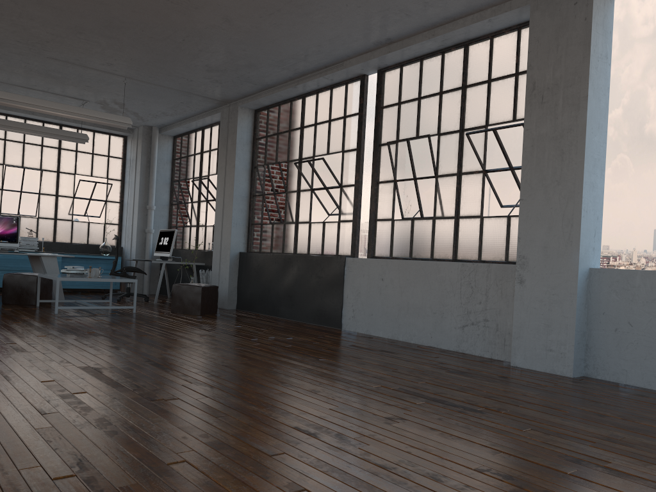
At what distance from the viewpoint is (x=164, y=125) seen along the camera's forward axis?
1085 cm

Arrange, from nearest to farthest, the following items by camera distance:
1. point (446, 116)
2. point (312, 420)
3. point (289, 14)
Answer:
point (312, 420) < point (289, 14) < point (446, 116)

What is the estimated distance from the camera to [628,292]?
440 centimetres

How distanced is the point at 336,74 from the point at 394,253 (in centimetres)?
241

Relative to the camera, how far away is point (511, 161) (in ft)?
17.5

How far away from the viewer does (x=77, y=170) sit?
11052 mm

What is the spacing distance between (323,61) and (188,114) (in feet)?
12.7

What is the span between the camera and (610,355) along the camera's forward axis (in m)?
4.48

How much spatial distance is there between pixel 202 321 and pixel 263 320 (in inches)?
33.9

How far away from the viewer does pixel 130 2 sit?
18.3ft

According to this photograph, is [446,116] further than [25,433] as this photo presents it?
Yes

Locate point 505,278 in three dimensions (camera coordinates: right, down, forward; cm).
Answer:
(164, 16, 524)

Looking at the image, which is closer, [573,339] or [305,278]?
[573,339]

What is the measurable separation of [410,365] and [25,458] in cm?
312

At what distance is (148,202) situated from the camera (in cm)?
1103

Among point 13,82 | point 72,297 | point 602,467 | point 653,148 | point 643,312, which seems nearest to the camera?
point 602,467

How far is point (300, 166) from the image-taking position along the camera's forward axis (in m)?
7.58

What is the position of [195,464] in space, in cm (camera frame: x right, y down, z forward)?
(-51, 78, 219)

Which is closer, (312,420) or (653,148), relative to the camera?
(312,420)

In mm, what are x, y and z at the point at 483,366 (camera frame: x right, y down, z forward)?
(1334, 892, 4855)

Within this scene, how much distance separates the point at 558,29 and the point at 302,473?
429cm

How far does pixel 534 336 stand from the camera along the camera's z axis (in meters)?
4.80

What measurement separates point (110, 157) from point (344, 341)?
7.71 m
